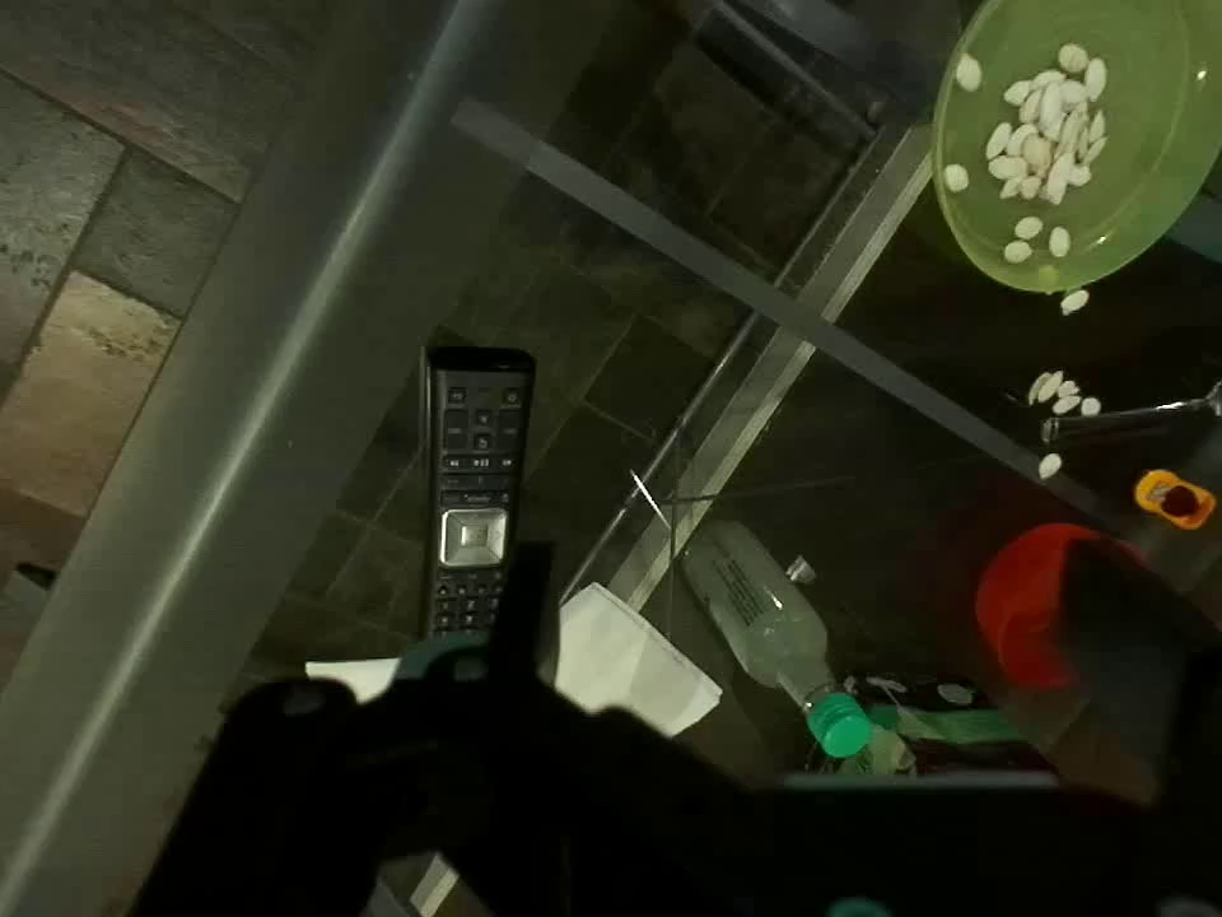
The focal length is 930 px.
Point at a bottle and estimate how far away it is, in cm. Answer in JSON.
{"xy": [769, 625], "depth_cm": 47.5}
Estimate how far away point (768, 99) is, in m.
0.460
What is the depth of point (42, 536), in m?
1.139
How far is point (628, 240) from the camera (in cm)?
47.3
